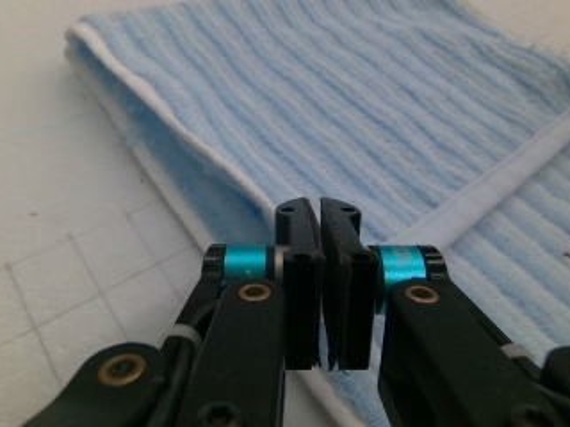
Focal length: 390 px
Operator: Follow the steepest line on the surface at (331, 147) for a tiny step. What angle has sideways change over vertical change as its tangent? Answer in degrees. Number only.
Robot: 90
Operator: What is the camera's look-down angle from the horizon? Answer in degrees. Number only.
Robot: 51
